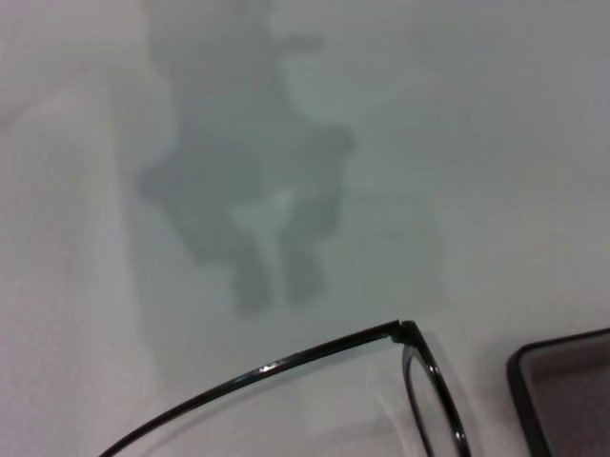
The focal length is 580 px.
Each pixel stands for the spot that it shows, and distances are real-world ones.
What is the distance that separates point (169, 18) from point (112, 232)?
129mm

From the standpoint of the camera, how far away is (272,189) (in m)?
0.28

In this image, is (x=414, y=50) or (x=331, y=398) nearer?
(x=331, y=398)

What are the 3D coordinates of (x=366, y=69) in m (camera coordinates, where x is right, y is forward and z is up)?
(0.029, 0.310, 0.086)

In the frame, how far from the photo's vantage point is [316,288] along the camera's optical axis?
0.844ft

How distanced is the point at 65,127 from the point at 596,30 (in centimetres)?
29.0

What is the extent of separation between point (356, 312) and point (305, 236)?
4.3cm

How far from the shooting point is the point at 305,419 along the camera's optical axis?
0.23m

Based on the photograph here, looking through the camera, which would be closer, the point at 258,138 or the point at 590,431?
the point at 590,431

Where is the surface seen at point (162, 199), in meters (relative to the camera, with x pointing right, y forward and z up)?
(-0.071, 0.275, 0.015)

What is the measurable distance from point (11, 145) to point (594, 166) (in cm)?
28.7

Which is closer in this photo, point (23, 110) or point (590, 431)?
point (590, 431)

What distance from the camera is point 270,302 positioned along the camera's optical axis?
0.835 feet

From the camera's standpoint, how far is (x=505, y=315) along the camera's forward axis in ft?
0.84

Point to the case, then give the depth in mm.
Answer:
[563, 381], 234 mm

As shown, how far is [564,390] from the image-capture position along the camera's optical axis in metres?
0.23

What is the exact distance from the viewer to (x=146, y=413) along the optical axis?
236mm

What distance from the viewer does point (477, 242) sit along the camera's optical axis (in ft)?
0.89
